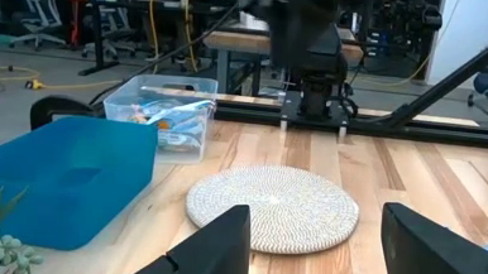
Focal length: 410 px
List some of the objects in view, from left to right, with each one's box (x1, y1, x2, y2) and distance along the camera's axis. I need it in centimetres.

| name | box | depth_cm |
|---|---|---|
| clear plastic container | [104, 74, 217, 164] | 64.2 |
| snack bag | [133, 100, 214, 152] | 61.8 |
| round woven placemat | [186, 165, 359, 254] | 46.7 |

